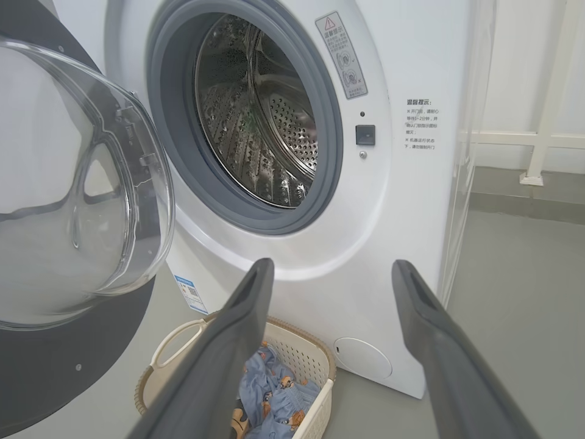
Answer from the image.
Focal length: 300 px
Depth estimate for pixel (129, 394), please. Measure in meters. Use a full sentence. The z-distance from the camera to pixel (129, 394) is 0.636 m.
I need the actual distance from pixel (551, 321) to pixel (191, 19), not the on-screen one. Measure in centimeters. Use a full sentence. Measured point to point, pixel (551, 321) and pixel (191, 19) are 86.7 cm apart.
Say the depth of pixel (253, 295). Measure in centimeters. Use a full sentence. In camera coordinates, pixel (253, 295) has a depth of 9.1 cm.
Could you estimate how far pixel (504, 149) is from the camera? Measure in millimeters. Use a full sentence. Pixel (504, 149) is at a depth of 1073 mm.
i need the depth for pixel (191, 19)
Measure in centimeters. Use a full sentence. The distance between the lens and pixel (191, 19) is 41.7 cm.
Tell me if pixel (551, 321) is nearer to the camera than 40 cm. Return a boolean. False
